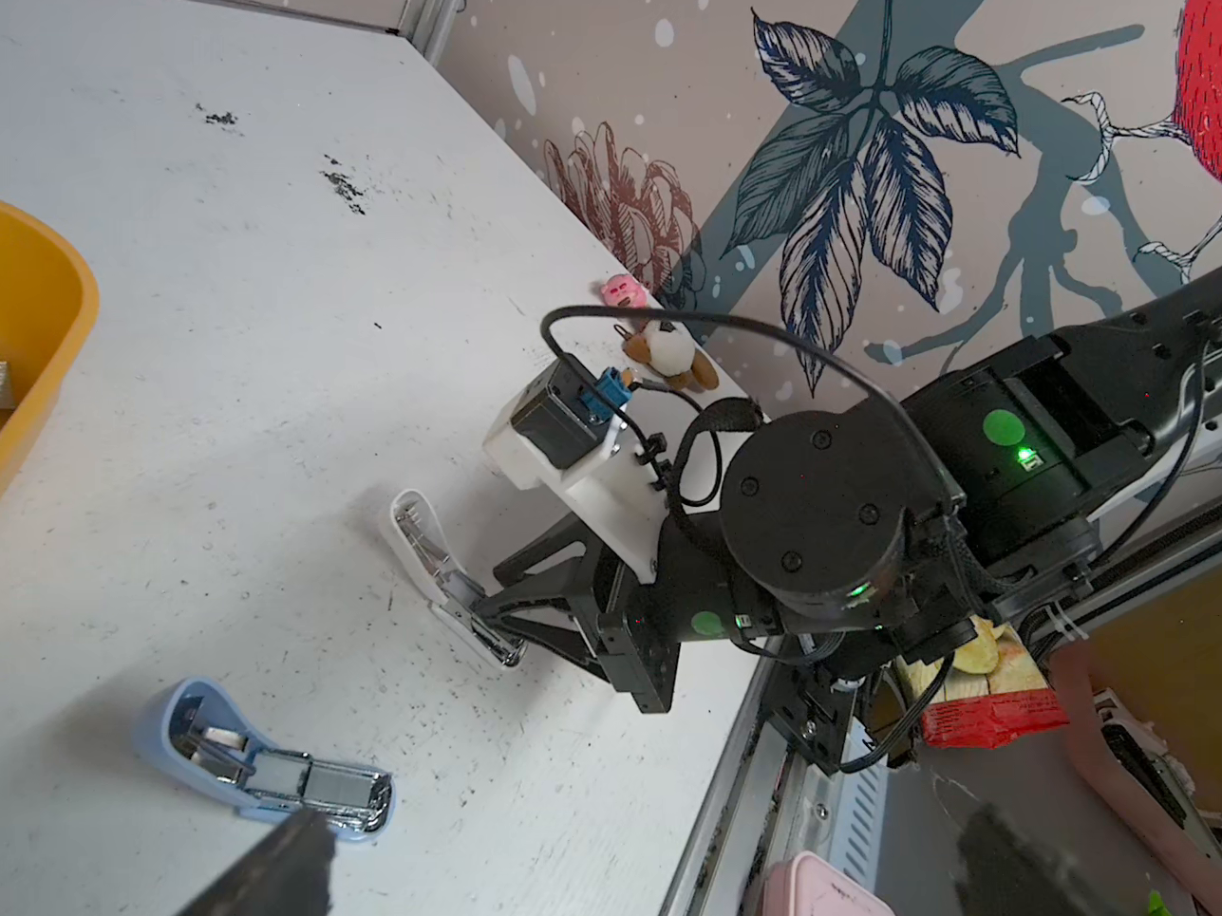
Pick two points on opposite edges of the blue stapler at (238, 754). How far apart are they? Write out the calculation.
True size ≈ 10.5 cm
Edge pixels: (148, 708), (384, 829)
Size in pixels = sqrt((384 - 148)^2 + (829 - 708)^2) = 265 px
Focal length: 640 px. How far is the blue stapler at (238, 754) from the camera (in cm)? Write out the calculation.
Depth = focal length * true size / size in pixels = 640 * 10.5 / 265 = 25.4 cm
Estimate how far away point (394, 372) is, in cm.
43.9
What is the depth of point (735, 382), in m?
0.81
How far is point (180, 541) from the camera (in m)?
0.30
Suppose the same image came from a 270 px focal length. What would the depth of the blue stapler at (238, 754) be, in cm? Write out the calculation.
Depth = focal length * true size / size in pixels = 270 * 10.5 / 265 = 10.7 cm
